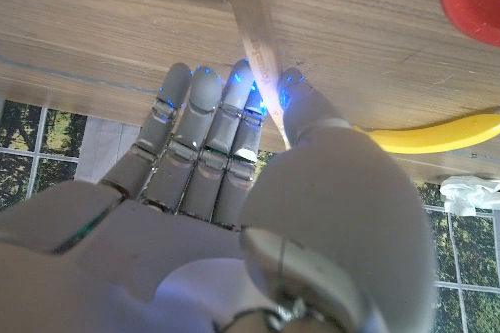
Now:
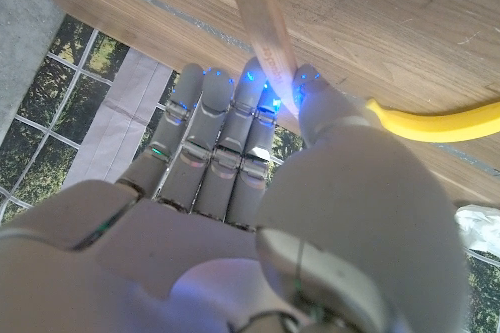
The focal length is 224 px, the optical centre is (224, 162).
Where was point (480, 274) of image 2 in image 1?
[471, 228]
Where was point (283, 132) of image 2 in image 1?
[267, 155]
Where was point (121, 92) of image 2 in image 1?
[91, 166]
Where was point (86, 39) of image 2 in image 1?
[36, 120]
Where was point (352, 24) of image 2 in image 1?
[328, 80]
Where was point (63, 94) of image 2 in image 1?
[26, 186]
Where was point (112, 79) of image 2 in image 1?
[77, 155]
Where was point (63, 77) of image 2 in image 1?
[21, 168]
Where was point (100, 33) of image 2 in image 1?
[50, 110]
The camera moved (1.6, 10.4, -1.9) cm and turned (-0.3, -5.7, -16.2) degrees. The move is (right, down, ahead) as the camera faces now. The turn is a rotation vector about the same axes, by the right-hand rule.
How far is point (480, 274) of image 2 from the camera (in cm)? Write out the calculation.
Same point in image 1: (471, 228)
Lens distortion: small, but non-square pixels can throw off triangulation
Depth by eye ≈ 62.4 cm
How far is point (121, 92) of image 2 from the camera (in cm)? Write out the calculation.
Same point in image 1: (91, 166)
Lens distortion: small, but non-square pixels can throw off triangulation
Depth by eye ≈ 66.9 cm
